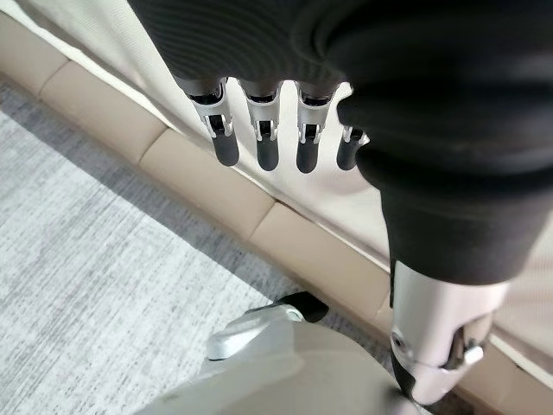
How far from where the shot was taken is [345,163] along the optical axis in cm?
15.7

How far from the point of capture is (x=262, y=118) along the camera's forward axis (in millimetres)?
147

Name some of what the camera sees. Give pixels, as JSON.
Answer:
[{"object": "grey rug", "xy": [87, 284]}]

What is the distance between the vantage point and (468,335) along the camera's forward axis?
69 mm

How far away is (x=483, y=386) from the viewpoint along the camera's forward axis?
1.273 ft

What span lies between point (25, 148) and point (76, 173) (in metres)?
0.162

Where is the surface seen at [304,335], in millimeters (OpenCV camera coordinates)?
(11, 57, 136)

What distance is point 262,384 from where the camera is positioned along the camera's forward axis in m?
0.097

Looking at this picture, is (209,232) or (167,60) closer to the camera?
(167,60)

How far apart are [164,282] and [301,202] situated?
39.3cm

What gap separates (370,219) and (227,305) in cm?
39.6

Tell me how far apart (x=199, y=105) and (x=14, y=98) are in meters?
0.994

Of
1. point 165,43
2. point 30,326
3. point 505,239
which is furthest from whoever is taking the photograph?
point 30,326

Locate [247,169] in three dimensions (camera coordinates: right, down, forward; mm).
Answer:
(-57, -87, 434)

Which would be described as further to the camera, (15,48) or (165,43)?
(15,48)

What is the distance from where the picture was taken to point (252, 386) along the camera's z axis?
9.6 cm

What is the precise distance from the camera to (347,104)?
6.3 cm

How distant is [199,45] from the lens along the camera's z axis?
0.074 meters
